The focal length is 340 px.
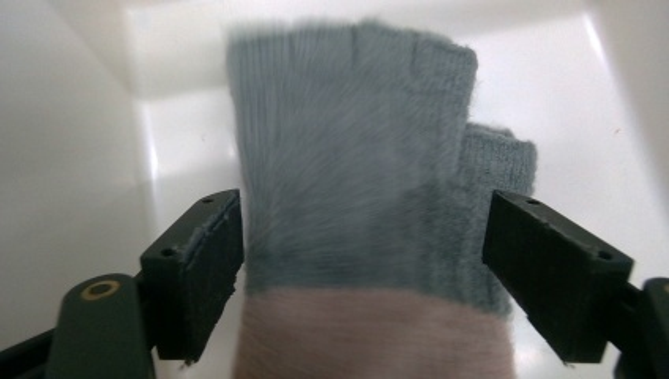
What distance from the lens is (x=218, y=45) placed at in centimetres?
15.4

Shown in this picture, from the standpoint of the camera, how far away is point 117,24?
15.1 centimetres

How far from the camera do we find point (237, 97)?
0.452 feet

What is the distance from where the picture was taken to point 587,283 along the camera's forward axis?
6.6cm

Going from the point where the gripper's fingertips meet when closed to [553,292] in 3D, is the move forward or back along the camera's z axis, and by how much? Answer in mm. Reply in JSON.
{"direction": "back", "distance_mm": 39}

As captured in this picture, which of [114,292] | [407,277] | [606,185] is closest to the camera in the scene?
[114,292]

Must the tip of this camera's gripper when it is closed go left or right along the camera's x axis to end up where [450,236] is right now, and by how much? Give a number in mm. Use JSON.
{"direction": "right", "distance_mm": 33}

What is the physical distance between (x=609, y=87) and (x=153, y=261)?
0.185 meters

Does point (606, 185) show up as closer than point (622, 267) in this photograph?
No

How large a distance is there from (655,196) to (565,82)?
0.060 meters

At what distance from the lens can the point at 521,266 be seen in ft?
0.279

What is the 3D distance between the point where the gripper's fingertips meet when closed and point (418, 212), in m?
0.025

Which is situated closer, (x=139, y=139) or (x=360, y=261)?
(x=360, y=261)

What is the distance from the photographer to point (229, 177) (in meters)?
0.141

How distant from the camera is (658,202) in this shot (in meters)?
0.141

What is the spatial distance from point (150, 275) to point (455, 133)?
0.110 metres

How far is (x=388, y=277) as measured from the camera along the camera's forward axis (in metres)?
0.124

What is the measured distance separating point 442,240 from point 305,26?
105 millimetres

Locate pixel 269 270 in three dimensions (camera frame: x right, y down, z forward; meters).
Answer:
(-0.024, 0.029, 0.124)

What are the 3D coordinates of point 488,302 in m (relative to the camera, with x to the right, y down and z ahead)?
(0.055, 0.041, 0.123)

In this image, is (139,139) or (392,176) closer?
(392,176)

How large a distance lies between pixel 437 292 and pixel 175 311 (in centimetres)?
8.9

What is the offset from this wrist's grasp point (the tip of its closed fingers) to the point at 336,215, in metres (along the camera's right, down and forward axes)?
(-0.009, 0.002, 0.012)

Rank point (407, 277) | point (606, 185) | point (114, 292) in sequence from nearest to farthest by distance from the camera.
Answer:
point (114, 292)
point (407, 277)
point (606, 185)

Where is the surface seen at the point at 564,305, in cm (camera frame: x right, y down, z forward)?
(4.9, 2.5, 7.2)

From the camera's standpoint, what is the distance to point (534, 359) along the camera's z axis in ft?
0.396

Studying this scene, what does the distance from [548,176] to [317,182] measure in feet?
0.323
